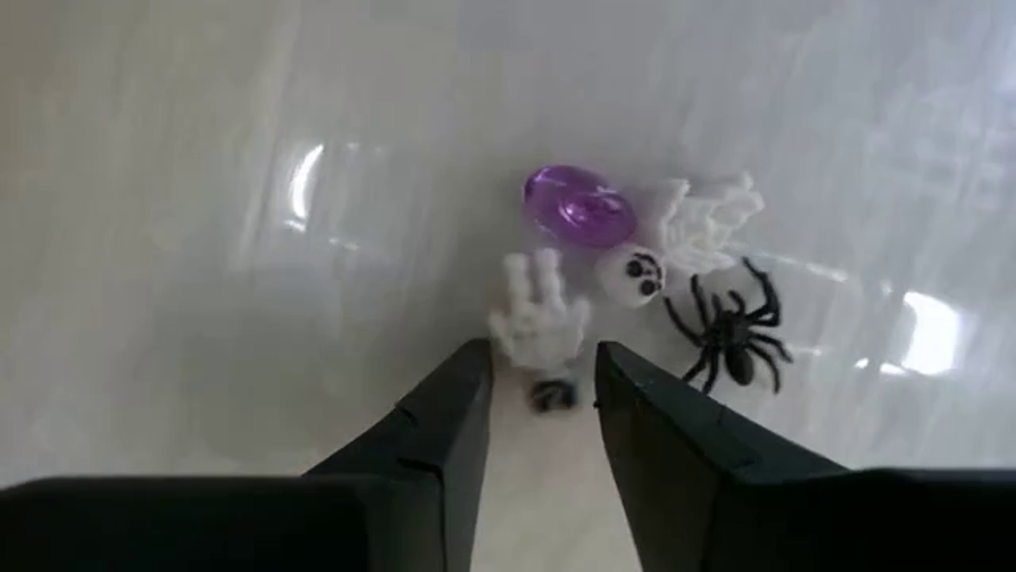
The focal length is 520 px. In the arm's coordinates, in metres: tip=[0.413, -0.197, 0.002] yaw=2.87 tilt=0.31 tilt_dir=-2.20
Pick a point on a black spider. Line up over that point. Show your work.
Black spider: pixel (726, 337)
Where the gripper would land: (553, 371)
Gap right in the picture ~ 0.036 m
Gap up in the picture ~ 0.007 m
Picture right, in the arm's axes = (cos(yaw), sin(yaw)) = (cos(2.87), sin(2.87)) = (-0.963, 0.268)
Picture up, in the arm's axes = (-sin(yaw), cos(yaw)) = (-0.268, -0.963)
Move = gap right * picture right + gap up * picture up = 0.036 * (-0.963, 0.268) + 0.007 * (-0.268, -0.963) = (-0.037, 0.003) m
Goal = tip + move = (0.413, -0.197) + (-0.037, 0.003) = (0.376, -0.194) m
Length of the move = sqrt((-0.037)**2 + 0.003**2) = 0.037 m
Lined up before the move (within 0.02 m)? 0.037 >= 0.02, so no
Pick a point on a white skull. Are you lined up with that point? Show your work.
White skull: pixel (638, 272)
Where the gripper would land: (553, 371)
Gap right in the picture ~ 0.014 m
Gap up in the picture ~ 0.021 m
Picture right, in the arm's axes = (cos(yaw), sin(yaw)) = (cos(2.87), sin(2.87)) = (-0.963, 0.268)
Picture up, in the arm's axes = (-sin(yaw), cos(yaw)) = (-0.268, -0.963)
Move = gap right * picture right + gap up * picture up = 0.014 * (-0.963, 0.268) + 0.021 * (-0.268, -0.963) = (-0.019, -0.016) m
Goal = tip + move = (0.413, -0.197) + (-0.019, -0.016) = (0.394, -0.213) m
Length of the move = sqrt((-0.019)**2 + (-0.016)**2) = 0.025 m
Lined up (within 0.02 m)? 0.025 >= 0.02, so no
